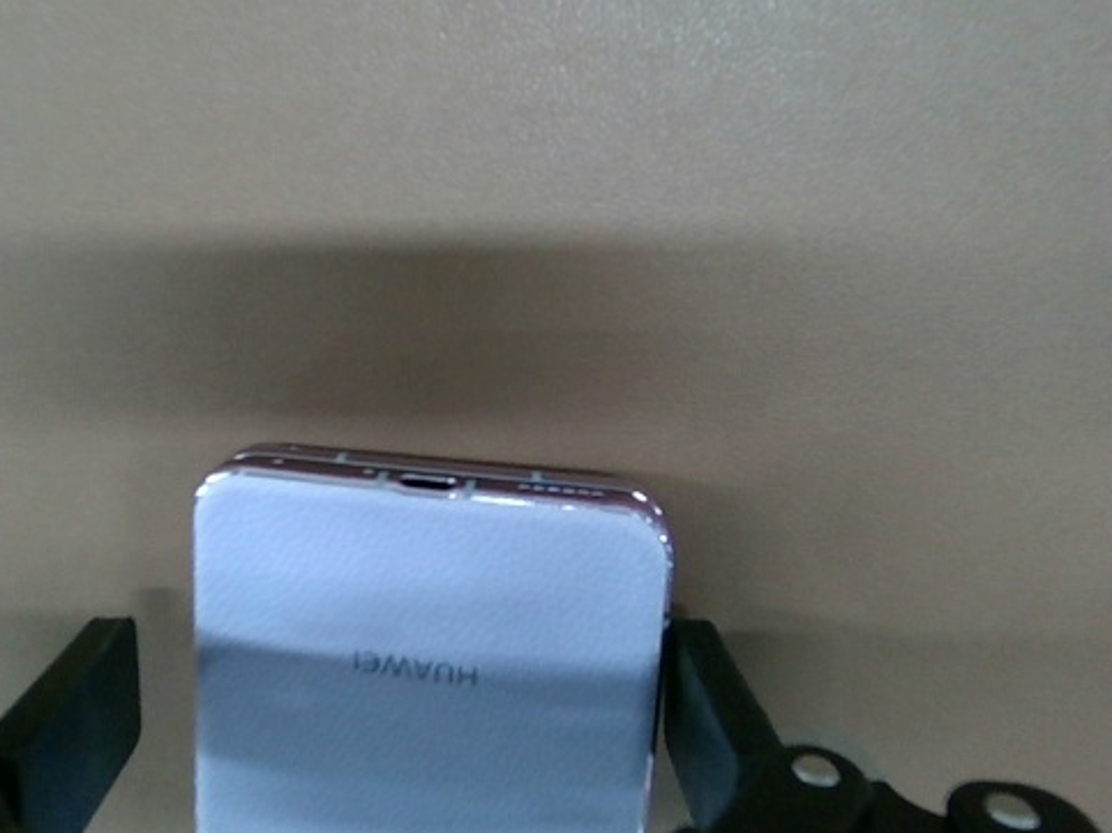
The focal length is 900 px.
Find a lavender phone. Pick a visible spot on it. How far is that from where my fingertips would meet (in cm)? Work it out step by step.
Where the fingertips would meet: pixel (403, 641), depth ≈ 16.4 cm
Lavender phone: pixel (432, 665), depth ≈ 13.9 cm
Ahead = object depth - fingertip depth = 13.9 - 16.4 = -2.5 cm
Right of the fingertips ≈ 0.6 cm
Down from the fingertips ≈ -0.6 cm
Distance = √(ahead² + right² + down²) = √((-2.5)² + 0.6² + (-0.6)²) = 2.6 cm
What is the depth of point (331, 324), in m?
0.146
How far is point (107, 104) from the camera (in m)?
0.143
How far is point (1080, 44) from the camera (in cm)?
12.8
